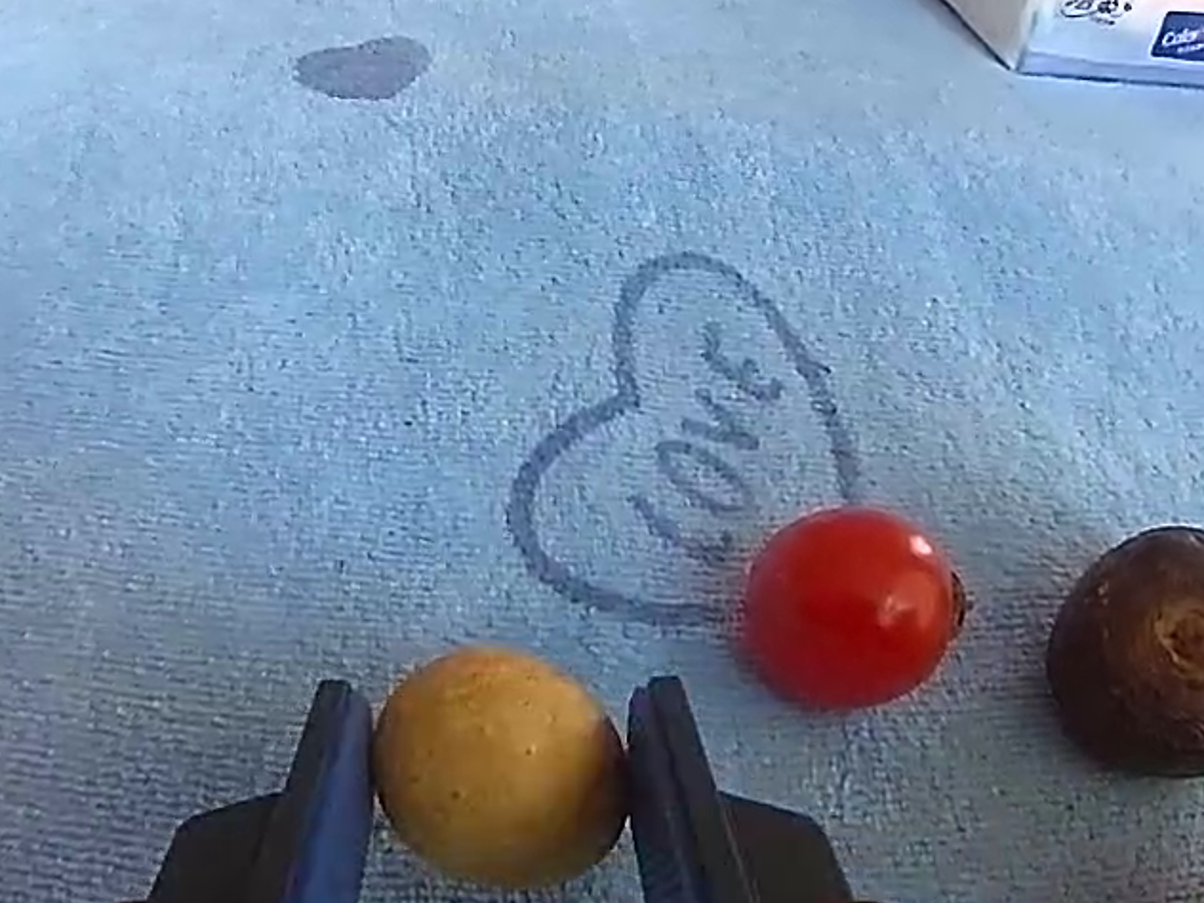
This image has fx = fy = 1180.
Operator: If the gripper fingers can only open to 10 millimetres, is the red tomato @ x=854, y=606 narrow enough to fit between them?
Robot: no
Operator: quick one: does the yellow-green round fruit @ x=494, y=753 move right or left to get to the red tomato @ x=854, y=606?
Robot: right
